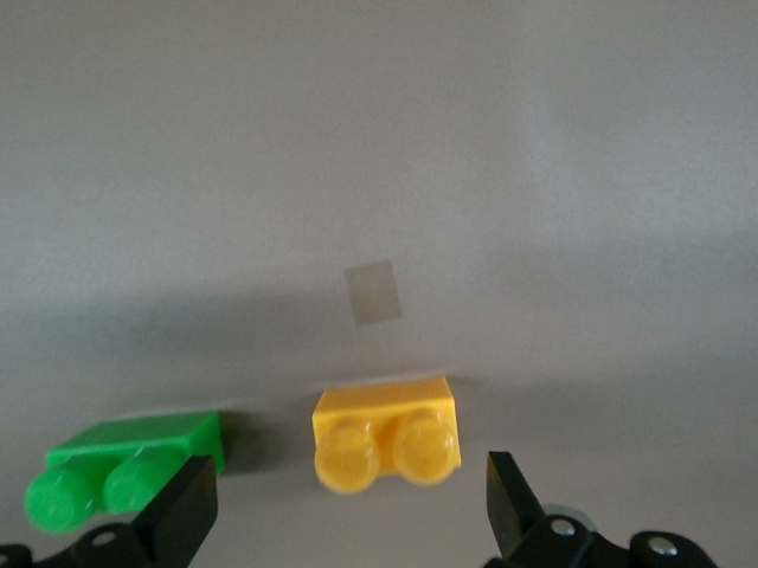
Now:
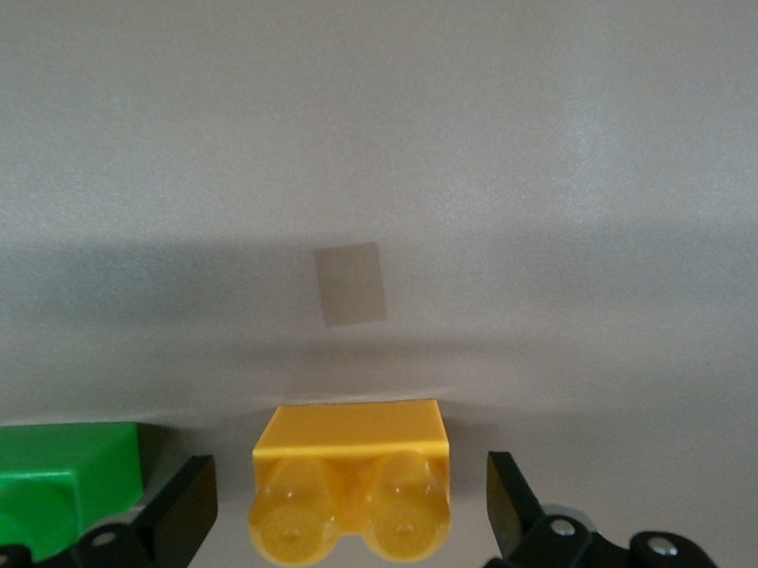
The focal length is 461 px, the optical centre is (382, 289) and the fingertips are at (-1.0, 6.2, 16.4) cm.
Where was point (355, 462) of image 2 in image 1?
[385, 418]
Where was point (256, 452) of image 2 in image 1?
[314, 417]
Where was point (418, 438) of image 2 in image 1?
[431, 398]
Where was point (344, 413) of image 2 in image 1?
[374, 390]
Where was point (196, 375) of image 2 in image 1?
[261, 371]
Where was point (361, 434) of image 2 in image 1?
[389, 400]
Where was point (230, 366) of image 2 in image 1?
[285, 363]
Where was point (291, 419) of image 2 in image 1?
[336, 395]
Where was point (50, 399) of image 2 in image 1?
[154, 396]
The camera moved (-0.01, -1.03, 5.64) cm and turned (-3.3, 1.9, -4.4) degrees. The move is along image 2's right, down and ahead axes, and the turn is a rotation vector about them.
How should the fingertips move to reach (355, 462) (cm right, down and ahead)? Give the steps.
Same point in image 1: (385, 418)
Lens distortion: small
With the camera's turn undone = (385, 418) rotated by (3.3, -1.9, 4.4) degrees = (361, 389)
Parallax in y = 389 - 462 = -73 px
Pixels from centre = 389 - 289 = 100 px
Depth = (focal length × move down - pixels from centre × move ahead) / parallax = (461 × (-1.03) - 100 × 5.64) / (-73) = (-474.83 - 564) / (-73) = -1038.83 / (-73) = 14.2 cm
Right of the camera = (x - centre x) × depth / focal length = (355 - 382) × 14.2 / 461 = -0.8 cm
Down from the camera = (y - centre y) × depth / focal length = (462 - 289) × 14.2 / 461 = 5.3 cm
Offset = (right, down, depth) - fingertips = (-0.8, 5.3, 14.2) - (-1.0, 6.2, 16.4) = (0.2, -0.9, -2.2) cm
Between the fingers? maybe
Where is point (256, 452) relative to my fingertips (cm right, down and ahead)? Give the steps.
Same point in image 1: (314, 417)
Lens distortion: small
With the camera's turn undone = (314, 417) rotated by (3.3, -1.9, 4.4) degrees = (291, 383)
Parallax in y = 383 - 452 = -69 px
Pixels from centre = 383 - 289 = 94 px
Depth = (focal length × move down - pixels from centre × move ahead) / parallax = (461 × (-1.03) - 94 × 5.64) / (-69) = (-474.83 - 530.16) / (-69) = -1004.99 / (-69) = 14.6 cm
Right of the camera = (x - centre x) × depth / focal length = (256 - 382) × 14.6 / 461 = -4.0 cm
Down from the camera = (y - centre y) × depth / focal length = (452 - 289) × 14.6 / 461 = 5.2 cm
Offset = (right, down, depth) - fingertips = (-4.0, 5.2, 14.6) - (-1.0, 6.2, 16.4) = (-3.0, -1.0, -1.8) cm
Between the fingers? maybe
